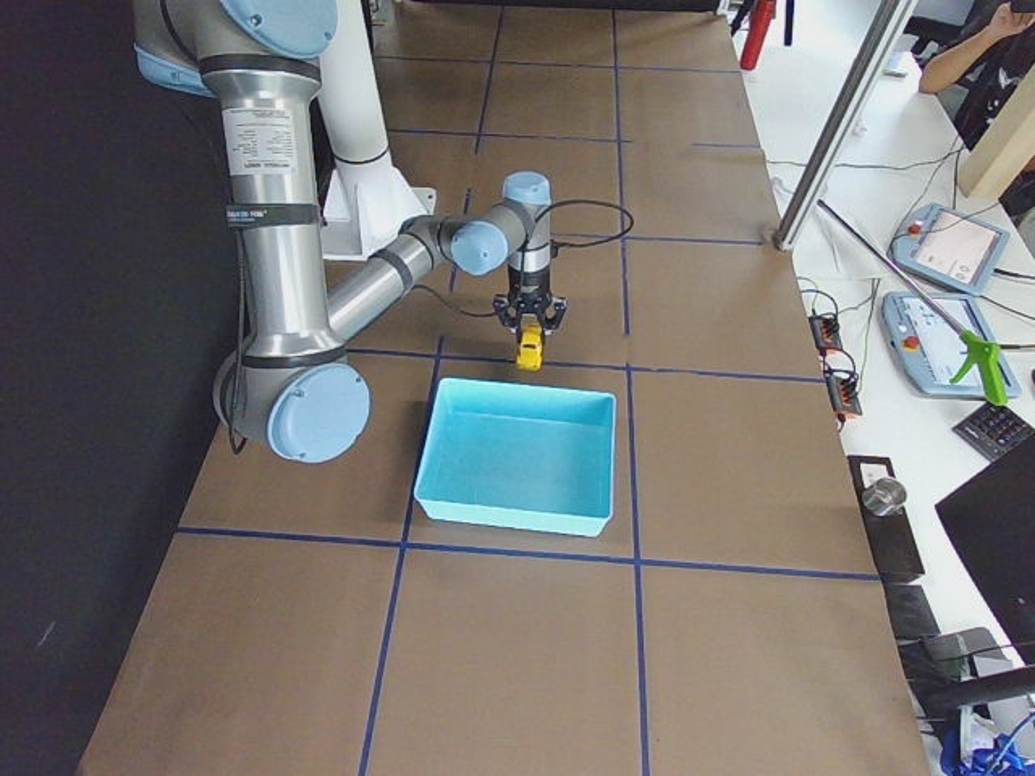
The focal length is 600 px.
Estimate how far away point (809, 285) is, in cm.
149.7
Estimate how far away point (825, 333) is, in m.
1.377
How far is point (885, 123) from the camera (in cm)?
193.9
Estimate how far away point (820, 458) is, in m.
1.118
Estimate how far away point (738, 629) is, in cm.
94.4
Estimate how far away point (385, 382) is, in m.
1.218
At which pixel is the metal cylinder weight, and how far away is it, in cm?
(887, 495), 109.5 cm
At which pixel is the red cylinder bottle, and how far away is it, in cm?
(760, 25), 201.2 cm
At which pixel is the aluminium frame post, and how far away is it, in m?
(885, 28), 1.021 m
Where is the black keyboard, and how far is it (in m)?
(988, 429), 1.262 m
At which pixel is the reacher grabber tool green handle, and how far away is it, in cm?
(987, 350), 123.1 cm
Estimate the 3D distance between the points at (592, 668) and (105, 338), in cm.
92.4
